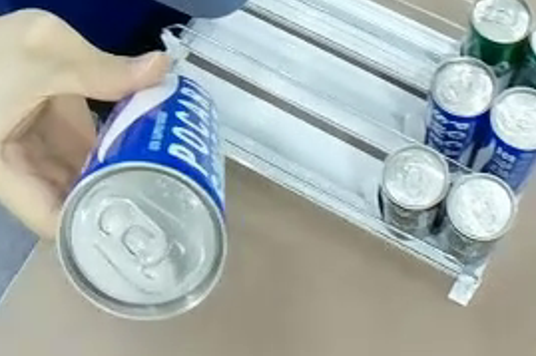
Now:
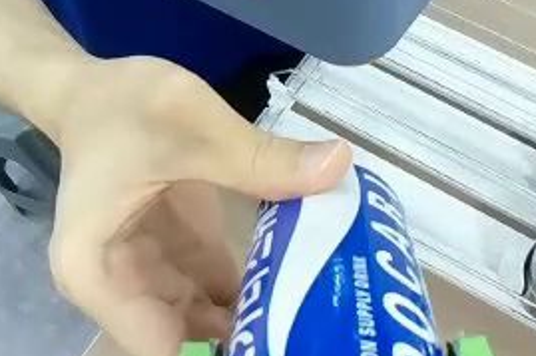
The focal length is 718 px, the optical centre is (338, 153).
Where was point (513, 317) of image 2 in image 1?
[380, 238]
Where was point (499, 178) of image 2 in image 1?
[367, 115]
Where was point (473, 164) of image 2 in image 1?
[344, 103]
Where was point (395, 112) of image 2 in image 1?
[276, 59]
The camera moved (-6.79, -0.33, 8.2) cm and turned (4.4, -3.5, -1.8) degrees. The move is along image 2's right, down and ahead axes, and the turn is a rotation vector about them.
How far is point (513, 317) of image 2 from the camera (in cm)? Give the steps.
Match in image 1: (380, 238)
Lens distortion: too large to triangulate
Depth ≈ 55.4 cm
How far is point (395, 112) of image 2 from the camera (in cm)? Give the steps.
Match in image 1: (276, 59)
Lens distortion: small
Without the rotation = (276, 59) rotated by (-4.4, 3.5, 1.8) degrees = (322, 114)
Disparity in x = 322 - 395 = -73 px
Pixels from centre = 322 - 338 = -16 px
Depth = (focal length · move right - pixels from centre · move ahead) / disparity = (718 · (-6.79) - (-16) · 8.2) / (-73) = (-4875.22 - (-131.2)) / (-73) = -4744.02 / (-73) = 65.0 cm
